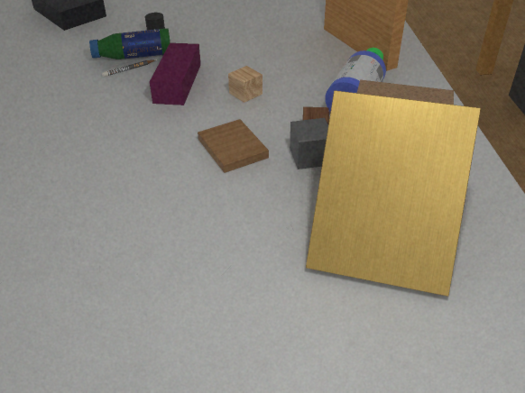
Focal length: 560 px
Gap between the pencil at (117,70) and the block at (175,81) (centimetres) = 3
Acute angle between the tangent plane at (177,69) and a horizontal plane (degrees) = 0
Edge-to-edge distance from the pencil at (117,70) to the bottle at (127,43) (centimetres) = 1
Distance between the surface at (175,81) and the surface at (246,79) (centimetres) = 10
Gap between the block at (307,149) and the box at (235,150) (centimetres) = 3
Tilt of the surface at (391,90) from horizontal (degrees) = 0
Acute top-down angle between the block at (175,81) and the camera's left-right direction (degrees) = 83
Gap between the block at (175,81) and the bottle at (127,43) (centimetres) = 2
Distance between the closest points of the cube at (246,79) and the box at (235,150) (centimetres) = 6
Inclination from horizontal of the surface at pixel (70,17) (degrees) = 90
